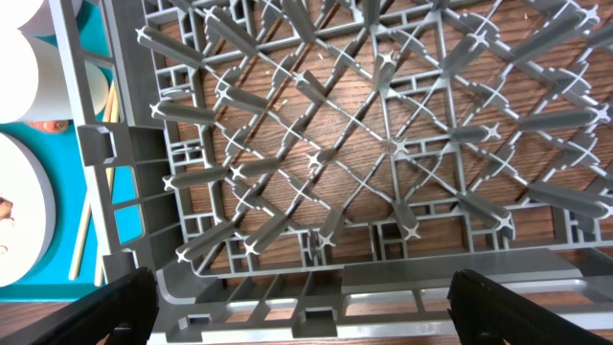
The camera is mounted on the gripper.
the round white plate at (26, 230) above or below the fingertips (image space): above
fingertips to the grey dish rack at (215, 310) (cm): 18.2
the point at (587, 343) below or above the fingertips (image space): below
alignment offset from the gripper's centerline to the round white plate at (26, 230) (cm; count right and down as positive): [-32.1, 13.8]
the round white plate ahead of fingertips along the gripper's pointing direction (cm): 22.0
